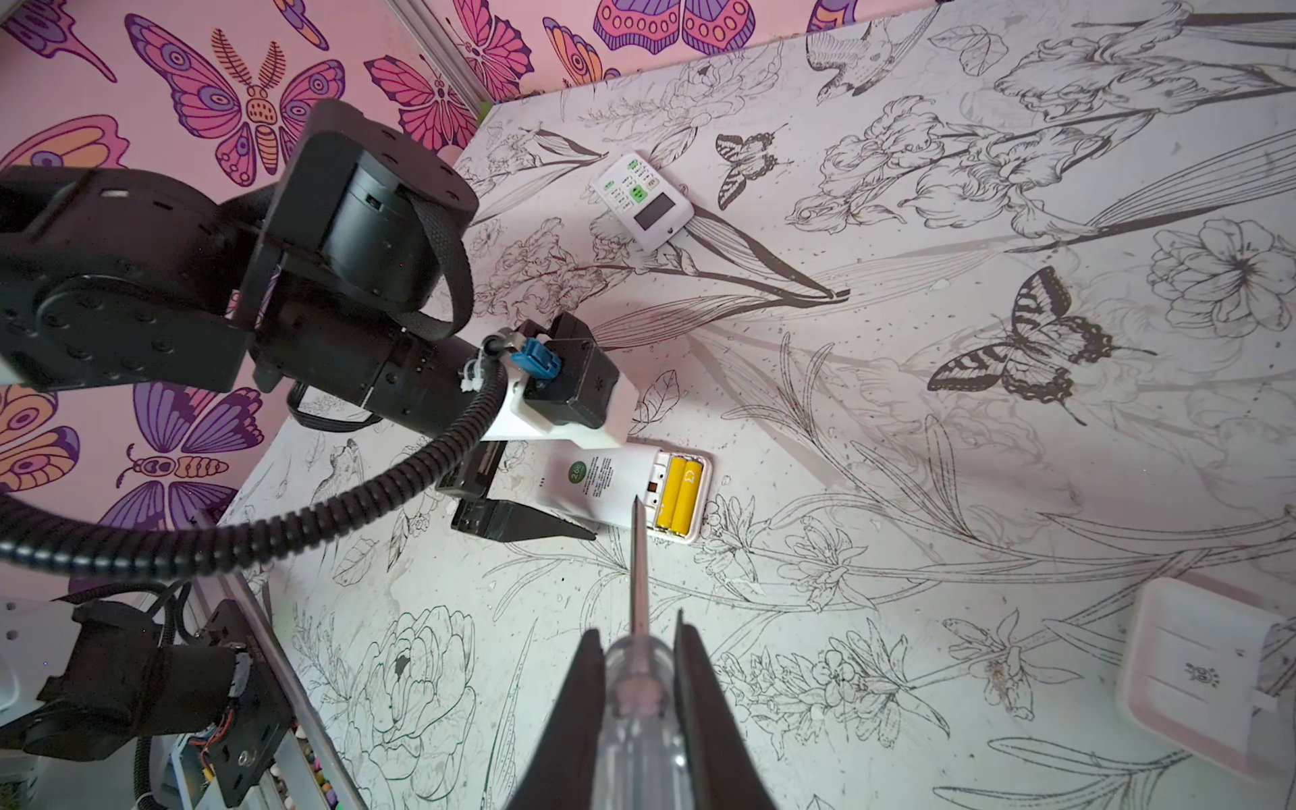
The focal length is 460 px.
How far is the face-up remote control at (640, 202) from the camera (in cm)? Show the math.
Actual span ≈ 5.4 cm
Edge pixels: (621, 221), (665, 180)
Apparent span = √((665 - 621)² + (221 - 180)²) = 60 px
Distance = focal length · actual span / apparent span = 460 · 5.4 / 60 = 41.4 cm
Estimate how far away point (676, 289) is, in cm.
38.4
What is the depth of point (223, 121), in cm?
56.8
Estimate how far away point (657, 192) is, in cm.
42.4
